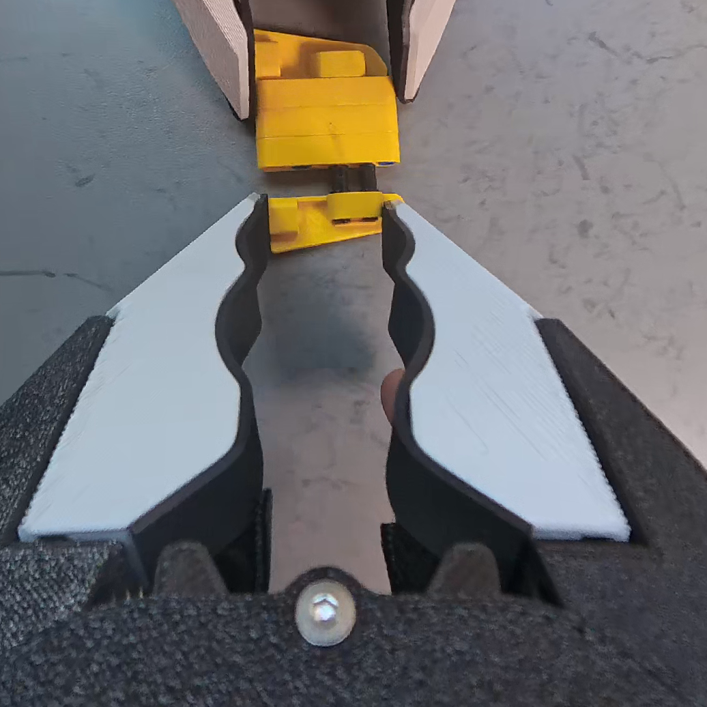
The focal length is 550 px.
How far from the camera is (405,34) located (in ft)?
0.403

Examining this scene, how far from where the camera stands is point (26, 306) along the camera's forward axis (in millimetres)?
147

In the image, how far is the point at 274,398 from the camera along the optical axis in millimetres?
159

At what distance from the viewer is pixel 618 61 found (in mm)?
155

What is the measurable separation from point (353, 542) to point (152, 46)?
0.151 m

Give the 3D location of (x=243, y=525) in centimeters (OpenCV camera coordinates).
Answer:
(-1.6, 2.3, 8.1)

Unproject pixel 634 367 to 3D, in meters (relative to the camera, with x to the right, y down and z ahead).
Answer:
(0.082, 0.002, 0.169)

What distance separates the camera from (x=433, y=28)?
0.409 feet

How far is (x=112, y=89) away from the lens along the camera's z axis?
0.461ft

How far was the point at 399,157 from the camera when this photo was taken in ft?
0.498

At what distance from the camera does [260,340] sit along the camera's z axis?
15.6 cm

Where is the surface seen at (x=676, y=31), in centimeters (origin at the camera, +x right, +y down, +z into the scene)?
(9.7, -9.8, 15.5)

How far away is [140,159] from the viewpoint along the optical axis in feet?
0.474
